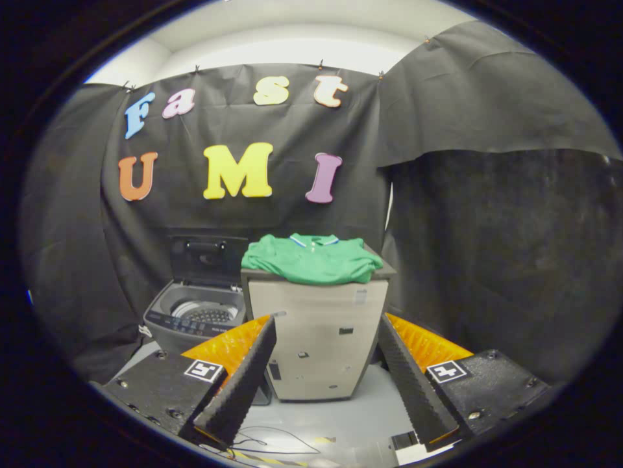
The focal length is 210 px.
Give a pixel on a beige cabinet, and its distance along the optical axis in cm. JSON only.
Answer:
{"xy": [318, 338], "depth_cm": 54.5}

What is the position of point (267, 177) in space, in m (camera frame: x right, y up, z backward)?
(-0.224, 0.317, -0.989)

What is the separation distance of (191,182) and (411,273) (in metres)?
1.216

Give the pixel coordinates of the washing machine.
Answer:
[196,319]

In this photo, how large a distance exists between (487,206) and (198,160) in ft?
4.094

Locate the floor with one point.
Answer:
(339, 416)

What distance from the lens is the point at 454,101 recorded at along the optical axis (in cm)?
40.9

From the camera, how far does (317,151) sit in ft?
3.225

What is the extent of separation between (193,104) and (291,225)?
1.016 metres

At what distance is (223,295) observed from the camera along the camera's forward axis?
740mm

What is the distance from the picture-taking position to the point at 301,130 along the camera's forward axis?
3.089 ft

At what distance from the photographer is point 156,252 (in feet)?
3.317

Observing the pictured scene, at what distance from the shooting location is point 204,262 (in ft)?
2.456

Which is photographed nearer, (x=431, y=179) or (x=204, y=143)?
(x=431, y=179)

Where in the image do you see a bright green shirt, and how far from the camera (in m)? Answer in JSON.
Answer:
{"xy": [313, 259], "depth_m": 0.507}

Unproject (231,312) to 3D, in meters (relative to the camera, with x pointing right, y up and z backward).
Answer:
(-0.329, -0.359, -0.741)

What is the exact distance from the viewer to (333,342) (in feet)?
1.819

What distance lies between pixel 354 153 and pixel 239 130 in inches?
24.18

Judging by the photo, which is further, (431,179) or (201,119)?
(201,119)

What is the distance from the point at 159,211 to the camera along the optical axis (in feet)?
3.121
